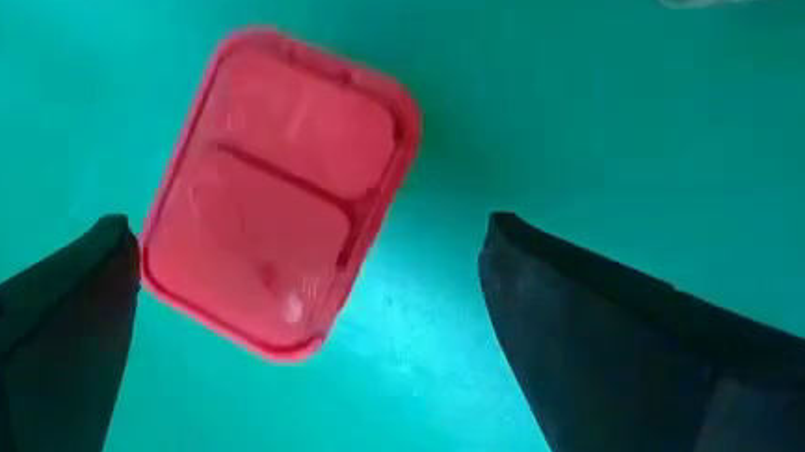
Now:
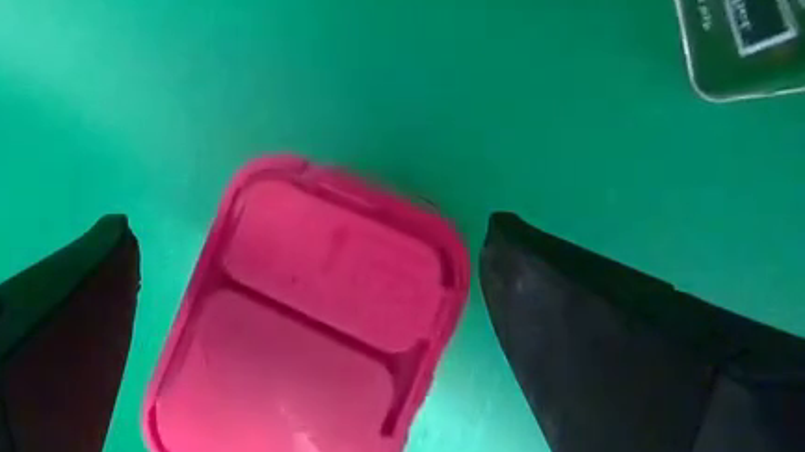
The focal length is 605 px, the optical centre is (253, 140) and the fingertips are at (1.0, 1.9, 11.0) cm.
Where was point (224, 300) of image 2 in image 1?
[208, 153]
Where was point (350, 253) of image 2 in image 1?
[314, 113]
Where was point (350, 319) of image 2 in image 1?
[312, 169]
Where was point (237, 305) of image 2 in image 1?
[219, 158]
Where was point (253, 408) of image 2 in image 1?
[230, 246]
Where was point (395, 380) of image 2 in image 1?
[350, 222]
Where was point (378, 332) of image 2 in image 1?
[336, 180]
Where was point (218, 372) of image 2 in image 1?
[201, 216]
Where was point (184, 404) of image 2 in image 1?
[173, 243]
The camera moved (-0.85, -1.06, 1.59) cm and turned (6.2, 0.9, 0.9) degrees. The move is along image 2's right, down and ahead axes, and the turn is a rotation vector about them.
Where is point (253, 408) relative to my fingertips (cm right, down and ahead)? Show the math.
Match in image 1: (230, 246)
Lens distortion: small
With the camera's turn undone = (230, 246) rotated by (-6.2, -0.9, -0.9) degrees = (222, 316)
Shift in y = 316 - 408 = -92 px
Pixels from centre = 316 - 140 = 176 px
Depth = (focal length * move down - pixels from centre * move ahead) / shift = (605 * (-1.06) - 176 * 1.59) / (-92) = (-641.3 - 279.84) / (-92) = -921.14 / (-92) = 10.0 cm
Right of the camera = (x - centre x) * depth / focal length = (253 - 253) * 10.0 / 605 = 0.0 cm
Down from the camera = (y - centre y) * depth / focal length = (408 - 140) * 10.0 / 605 = 4.4 cm
From the fingertips = (right, down, depth) - fingertips = (0.0, 4.4, 10.0) - (1.0, 1.9, 11.0) = (-1.0, 2.5, -1.0) cm
Would closing now pinch that exact spot? no
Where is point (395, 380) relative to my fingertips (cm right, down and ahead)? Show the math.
Match in image 1: (350, 222)
Lens distortion: small
With the camera's turn undone = (350, 222) rotated by (-6.2, -0.9, -0.9) degrees = (344, 288)
Shift in y = 288 - 380 = -92 px
Pixels from centre = 288 - 140 = 148 px
Depth = (focal length * move down - pixels from centre * move ahead) / shift = (605 * (-1.06) - 148 * 1.59) / (-92) = (-641.3 - 235.32) / (-92) = -876.62 / (-92) = 9.5 cm
Right of the camera = (x - centre x) * depth / focal length = (395 - 253) * 9.5 / 605 = 2.2 cm
Down from the camera = (y - centre y) * depth / focal length = (380 - 140) * 9.5 / 605 = 3.8 cm
From the fingertips = (right, down, depth) - fingertips = (2.2, 3.8, 9.5) - (1.0, 1.9, 11.0) = (1.2, 1.9, -1.5) cm
Would closing now pinch that exact spot? maybe
